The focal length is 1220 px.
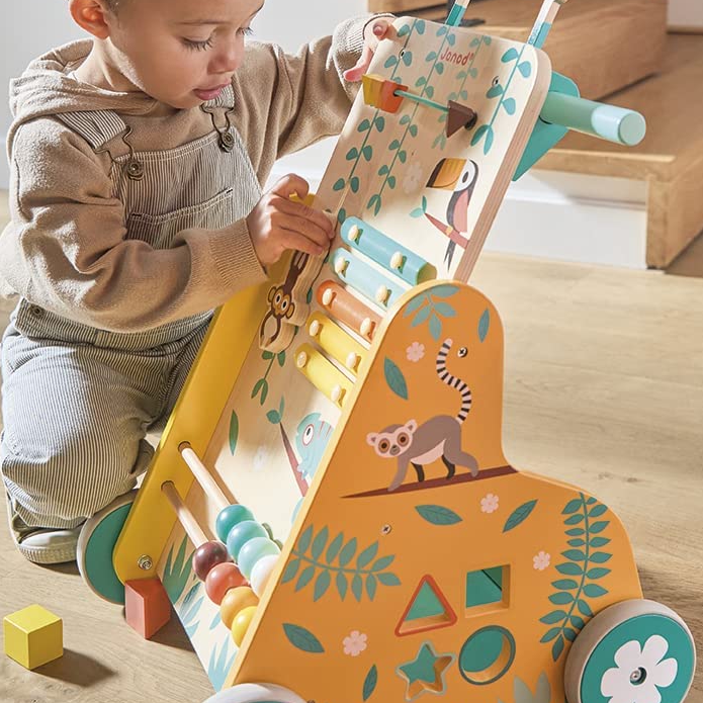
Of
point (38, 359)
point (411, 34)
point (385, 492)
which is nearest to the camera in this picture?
point (385, 492)

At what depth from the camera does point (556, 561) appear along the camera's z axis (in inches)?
34.1

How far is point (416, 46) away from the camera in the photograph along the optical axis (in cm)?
96

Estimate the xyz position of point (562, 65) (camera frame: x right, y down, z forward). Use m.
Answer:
(0.37, -0.49, 2.10)

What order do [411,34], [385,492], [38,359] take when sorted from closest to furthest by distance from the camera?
[385,492] → [411,34] → [38,359]

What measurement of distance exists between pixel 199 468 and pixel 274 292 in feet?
0.52

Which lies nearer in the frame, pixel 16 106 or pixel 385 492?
pixel 385 492

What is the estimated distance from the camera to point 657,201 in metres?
1.92

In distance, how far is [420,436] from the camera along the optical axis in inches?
31.7

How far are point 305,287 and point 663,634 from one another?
38cm

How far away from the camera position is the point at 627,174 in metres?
1.93

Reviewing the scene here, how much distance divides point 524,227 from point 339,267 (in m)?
1.19

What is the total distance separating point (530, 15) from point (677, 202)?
472 millimetres

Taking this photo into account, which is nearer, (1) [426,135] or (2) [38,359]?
(1) [426,135]

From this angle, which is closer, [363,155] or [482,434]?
[482,434]

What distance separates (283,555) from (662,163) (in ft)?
4.24

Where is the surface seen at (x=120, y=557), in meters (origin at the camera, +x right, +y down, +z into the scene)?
(-0.20, 0.18, 1.07)

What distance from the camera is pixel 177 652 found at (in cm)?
102

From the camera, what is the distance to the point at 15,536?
1170 mm

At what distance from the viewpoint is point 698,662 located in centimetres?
99

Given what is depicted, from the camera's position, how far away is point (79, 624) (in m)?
1.06

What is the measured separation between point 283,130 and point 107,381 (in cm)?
30

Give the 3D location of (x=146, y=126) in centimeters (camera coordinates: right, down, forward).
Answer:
(-18, -19, 106)
